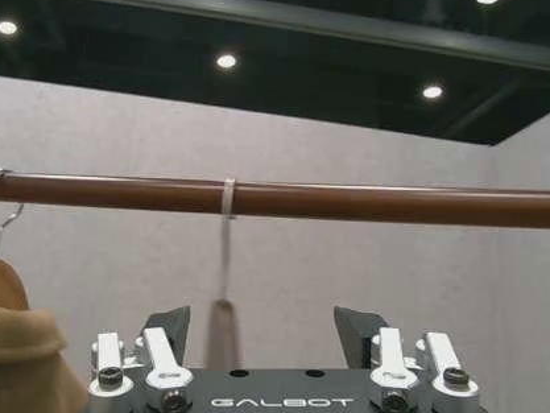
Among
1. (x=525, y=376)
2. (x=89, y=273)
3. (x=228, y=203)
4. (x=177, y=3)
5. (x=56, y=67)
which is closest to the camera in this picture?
(x=228, y=203)

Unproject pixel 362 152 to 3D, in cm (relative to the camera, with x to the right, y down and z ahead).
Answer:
(34.6, -21.7, 210.2)

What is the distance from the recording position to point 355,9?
4641mm

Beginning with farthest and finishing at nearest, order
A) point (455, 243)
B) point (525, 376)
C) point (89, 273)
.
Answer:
1. point (455, 243)
2. point (89, 273)
3. point (525, 376)

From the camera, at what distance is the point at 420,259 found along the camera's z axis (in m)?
2.051

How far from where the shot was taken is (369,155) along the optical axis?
2.104 m

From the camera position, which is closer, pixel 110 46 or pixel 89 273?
pixel 89 273

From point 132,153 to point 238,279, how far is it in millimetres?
624

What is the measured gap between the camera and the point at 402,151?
2125 mm

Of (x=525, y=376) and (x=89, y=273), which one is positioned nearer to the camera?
(x=525, y=376)

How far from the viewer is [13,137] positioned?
6.249ft

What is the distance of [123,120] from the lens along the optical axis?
1973mm

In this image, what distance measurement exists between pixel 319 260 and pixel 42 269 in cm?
102.0

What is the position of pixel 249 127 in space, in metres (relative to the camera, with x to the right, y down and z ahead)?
(-0.101, -0.313, 2.043)

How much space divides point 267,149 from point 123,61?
3.424 meters

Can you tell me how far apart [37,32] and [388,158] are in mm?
3860

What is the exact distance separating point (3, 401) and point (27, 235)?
1.606 metres

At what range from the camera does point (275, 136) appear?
6.745ft

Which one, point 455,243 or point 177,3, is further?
point 177,3

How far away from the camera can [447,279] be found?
201.8 cm

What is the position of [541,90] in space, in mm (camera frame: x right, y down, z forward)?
(2250, -985, 4515)

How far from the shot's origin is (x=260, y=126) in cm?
202.9

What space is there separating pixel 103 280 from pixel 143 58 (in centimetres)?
362.8
